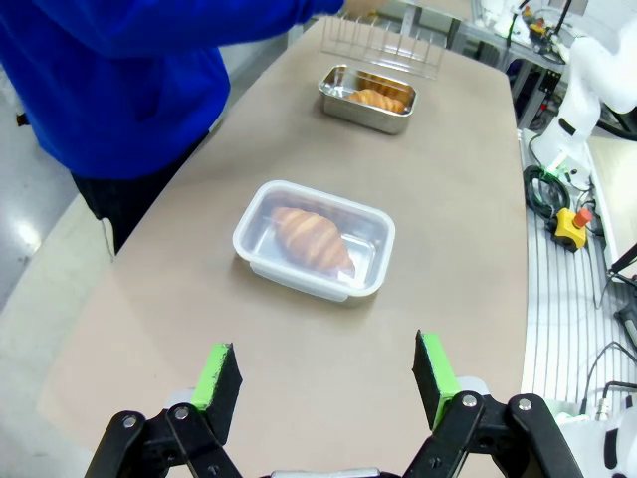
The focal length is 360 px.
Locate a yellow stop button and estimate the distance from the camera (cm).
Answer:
(571, 225), 70.7 cm

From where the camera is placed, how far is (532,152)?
0.888 m

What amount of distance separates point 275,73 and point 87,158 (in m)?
0.473

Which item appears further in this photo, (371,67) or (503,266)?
(371,67)

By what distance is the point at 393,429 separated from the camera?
0.380 m

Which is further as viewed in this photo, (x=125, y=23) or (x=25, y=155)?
(x=25, y=155)

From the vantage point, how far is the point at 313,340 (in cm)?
43.5

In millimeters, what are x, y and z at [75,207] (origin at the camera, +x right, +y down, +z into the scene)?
(-1272, -191, 1581)

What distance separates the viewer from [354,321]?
454 millimetres

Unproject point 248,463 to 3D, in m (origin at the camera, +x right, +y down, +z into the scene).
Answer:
(-0.078, 0.243, 0.344)

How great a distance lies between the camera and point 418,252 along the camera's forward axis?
0.523 m

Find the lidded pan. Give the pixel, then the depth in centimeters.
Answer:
(249, 244), 47.7 centimeters

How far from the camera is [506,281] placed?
0.510m

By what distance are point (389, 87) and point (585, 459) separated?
30.47 inches

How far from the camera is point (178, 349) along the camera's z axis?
0.409 meters

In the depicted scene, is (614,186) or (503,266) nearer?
(503,266)

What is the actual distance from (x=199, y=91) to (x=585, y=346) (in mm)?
893

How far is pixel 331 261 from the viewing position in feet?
1.542

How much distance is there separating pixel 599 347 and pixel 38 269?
2130 mm
